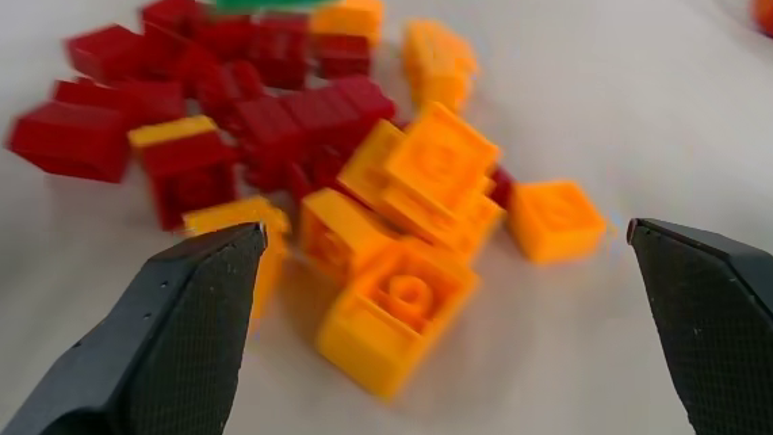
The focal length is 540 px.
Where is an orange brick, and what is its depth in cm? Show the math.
Position in the image: (393, 315)
Endpoints: (345, 373), (443, 251)
Apparent span = sqrt((443 - 345)^2 + (373 - 251)^2) = 156 px
True span: about 5.7 cm
Distance from the camera = focal length * true span / apparent span = 540 * 5.7 / 156 = 19.7 cm
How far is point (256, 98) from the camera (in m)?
0.239
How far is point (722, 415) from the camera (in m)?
0.073
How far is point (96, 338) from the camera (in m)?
0.062
